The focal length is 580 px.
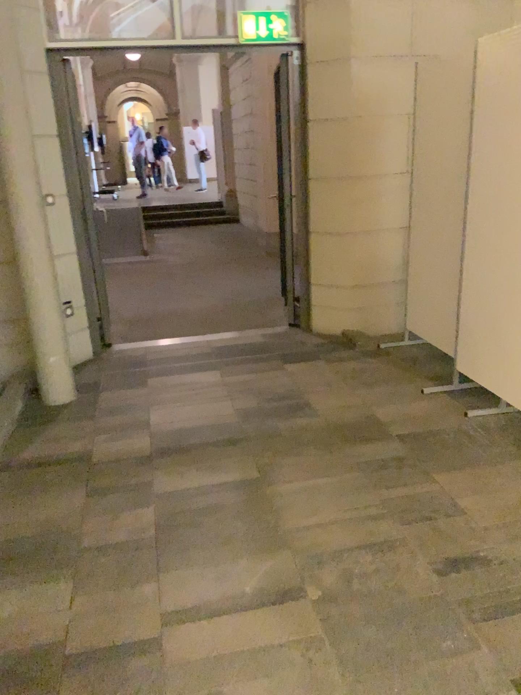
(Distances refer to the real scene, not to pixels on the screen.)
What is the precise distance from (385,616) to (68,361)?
8.48ft

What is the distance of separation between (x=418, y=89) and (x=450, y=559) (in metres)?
3.02

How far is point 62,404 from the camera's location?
3.60 meters

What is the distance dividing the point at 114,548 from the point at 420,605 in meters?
1.16

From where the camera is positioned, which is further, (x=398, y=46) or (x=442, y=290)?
(x=398, y=46)

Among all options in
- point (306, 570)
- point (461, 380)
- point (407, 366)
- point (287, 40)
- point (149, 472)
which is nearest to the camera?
point (306, 570)

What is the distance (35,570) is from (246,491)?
915mm

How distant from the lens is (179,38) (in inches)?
163

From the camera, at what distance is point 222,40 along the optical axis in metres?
4.15

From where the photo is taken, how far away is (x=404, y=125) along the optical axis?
4152 mm

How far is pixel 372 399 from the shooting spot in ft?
11.4

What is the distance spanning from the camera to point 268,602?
1.96 metres

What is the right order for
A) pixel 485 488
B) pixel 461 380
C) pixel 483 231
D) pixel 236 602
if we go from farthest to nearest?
1. pixel 461 380
2. pixel 483 231
3. pixel 485 488
4. pixel 236 602

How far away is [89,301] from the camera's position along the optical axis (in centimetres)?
452

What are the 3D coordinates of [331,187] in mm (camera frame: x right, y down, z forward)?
(531, -1128, 4297)

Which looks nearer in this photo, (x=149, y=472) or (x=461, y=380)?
(x=149, y=472)

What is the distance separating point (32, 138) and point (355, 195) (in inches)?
88.8

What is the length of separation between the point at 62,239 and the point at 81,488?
6.74ft

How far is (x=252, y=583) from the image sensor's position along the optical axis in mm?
2053

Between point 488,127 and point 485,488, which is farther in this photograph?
point 488,127

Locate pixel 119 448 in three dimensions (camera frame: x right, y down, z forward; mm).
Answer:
(-735, 567, 3049)

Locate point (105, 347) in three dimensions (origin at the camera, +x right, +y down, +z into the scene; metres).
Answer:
(-1.22, 0.06, 4.62)

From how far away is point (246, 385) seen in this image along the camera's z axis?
377 centimetres
